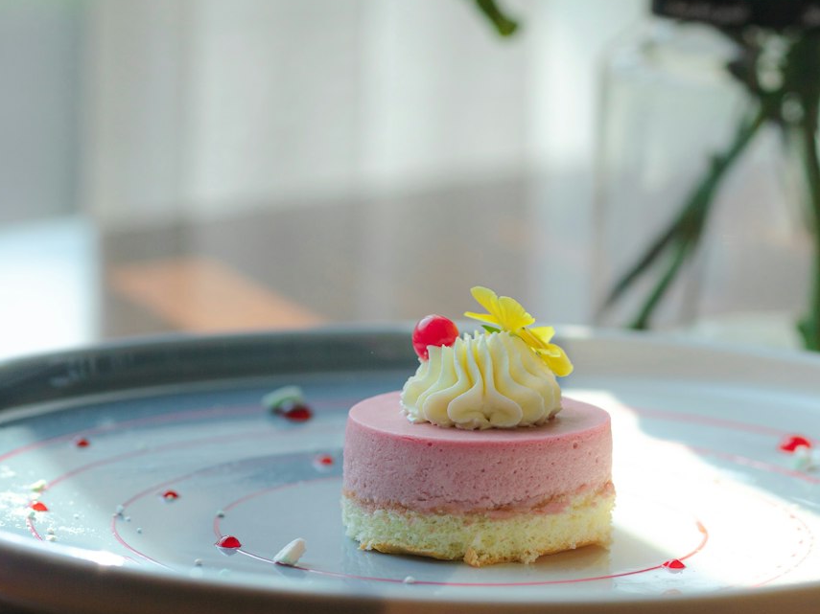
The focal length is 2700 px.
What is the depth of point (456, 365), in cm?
67.3
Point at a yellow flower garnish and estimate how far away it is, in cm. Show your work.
Position in the image: (520, 328)
Edges: (471, 289), (572, 369)
Apparent size = √((572 - 471)² + (369 - 289)²) = 129 px
Real size ≈ 3.3 cm
Distance from the camera = focal length × real size / apparent size = 2700 × 3.3 / 129 = 69.1 cm
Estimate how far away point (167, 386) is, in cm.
75.1
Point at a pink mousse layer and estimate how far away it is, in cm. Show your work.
Position in the image: (472, 459)
Edges: (343, 459), (609, 459)
Apparent size = 609 - 343 = 266 px
Real size ≈ 6.4 cm
Distance from the camera = focal length × real size / apparent size = 2700 × 6.4 / 266 = 65.0 cm
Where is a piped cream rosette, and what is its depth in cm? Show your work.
Position in the image: (489, 372)
Edges: (401, 402), (559, 347)
Apparent size = √((559 - 401)² + (402 - 347)²) = 167 px
Real size ≈ 4.2 cm
Distance from the camera = focal length × real size / apparent size = 2700 × 4.2 / 167 = 67.9 cm
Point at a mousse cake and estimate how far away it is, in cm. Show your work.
Position in the image: (480, 450)
Edges: (342, 497), (599, 408)
Apparent size = √((599 - 342)² + (497 - 408)²) = 272 px
Real size ≈ 6.6 cm
Distance from the camera = focal length × real size / apparent size = 2700 × 6.6 / 272 = 65.5 cm
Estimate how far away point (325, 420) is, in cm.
72.9
